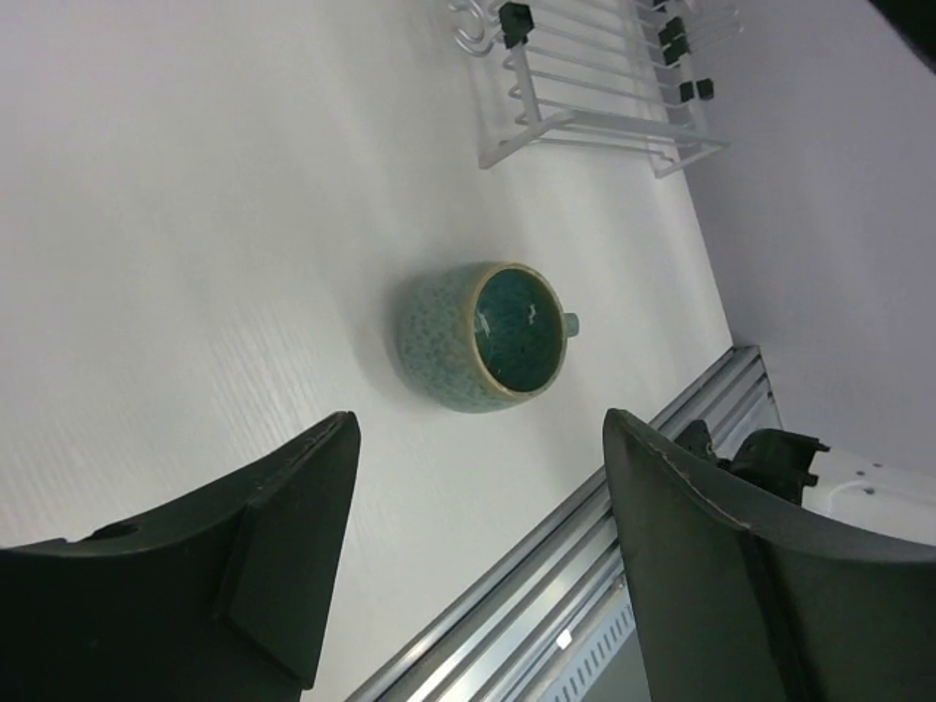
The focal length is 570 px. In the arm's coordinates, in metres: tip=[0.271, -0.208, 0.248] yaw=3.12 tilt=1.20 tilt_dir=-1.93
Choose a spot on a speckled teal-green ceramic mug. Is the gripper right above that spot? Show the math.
Speckled teal-green ceramic mug: at (486, 328)
Spot straight below the gripper: (217, 448)
Offset right in the image ≈ 0.179 m
Offset up in the image ≈ 0.094 m
Image right, in the arm's axes = (cos(yaw), sin(yaw)) = (cos(3.12), sin(3.12)) = (-1.000, 0.022)
Image up, in the arm's axes = (-sin(yaw), cos(yaw)) = (-0.022, -1.000)
Move = offset right × image right + offset up × image up = 0.179 × (-1.000, 0.022) + 0.094 × (-0.022, -1.000) = (-0.181, -0.090) m
Target = tip + move = (0.271, -0.208) + (-0.181, -0.090) = (0.090, -0.298) m
Length of the move = √((-0.181)² + (-0.090)²) = 0.202 m
Lined up (within 0.02 m)? 0.202 ≥ 0.02, so no
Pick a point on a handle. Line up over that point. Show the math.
Handle: at (571, 315)
Spot straight below the gripper: (217, 448)
Offset right in the image ≈ 0.233 m
Offset up in the image ≈ 0.105 m
Image right, in the arm's axes = (cos(yaw), sin(yaw)) = (cos(3.12), sin(3.12)) = (-1.000, 0.022)
Image up, in the arm's axes = (-sin(yaw), cos(yaw)) = (-0.022, -1.000)
Move = offset right × image right + offset up × image up = 0.233 × (-1.000, 0.022) + 0.105 × (-0.022, -1.000) = (-0.235, -0.100) m
Target = tip + move = (0.271, -0.208) + (-0.235, -0.100) = (0.036, -0.308) m
Length of the move = √((-0.235)² + (-0.100)²) = 0.255 m
Lined up before the move (within 0.02 m)? 0.255 ≥ 0.02, so no
